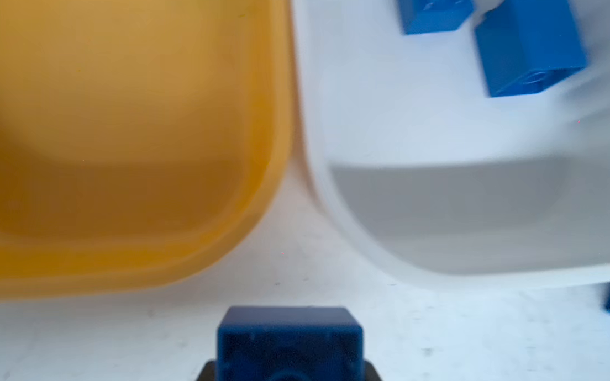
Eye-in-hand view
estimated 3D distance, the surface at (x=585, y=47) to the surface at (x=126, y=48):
9.2 inches.
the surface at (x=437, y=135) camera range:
7.8 inches.
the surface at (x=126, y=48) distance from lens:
7.2 inches.
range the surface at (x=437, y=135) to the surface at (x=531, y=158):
2.0 inches.
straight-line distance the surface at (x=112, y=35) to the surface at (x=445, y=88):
7.0 inches.
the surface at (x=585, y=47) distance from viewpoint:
7.6 inches.
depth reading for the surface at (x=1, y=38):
6.9 inches.
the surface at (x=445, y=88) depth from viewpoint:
8.0 inches.
